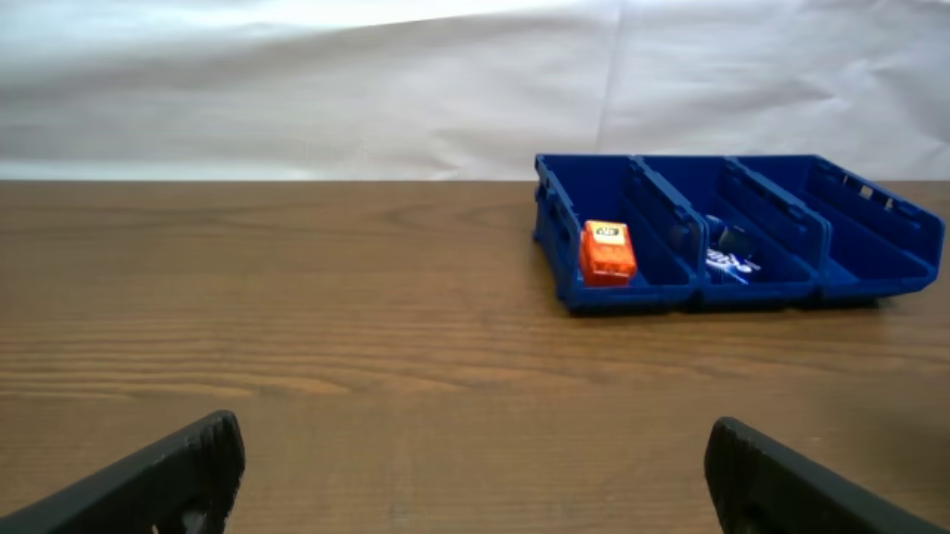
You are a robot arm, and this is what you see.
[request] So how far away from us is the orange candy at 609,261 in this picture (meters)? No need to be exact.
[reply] 0.38
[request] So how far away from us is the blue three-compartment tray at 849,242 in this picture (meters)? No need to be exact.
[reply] 0.44
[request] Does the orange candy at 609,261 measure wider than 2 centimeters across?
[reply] Yes
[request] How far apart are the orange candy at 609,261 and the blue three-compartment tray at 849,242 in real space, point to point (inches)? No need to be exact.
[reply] 10
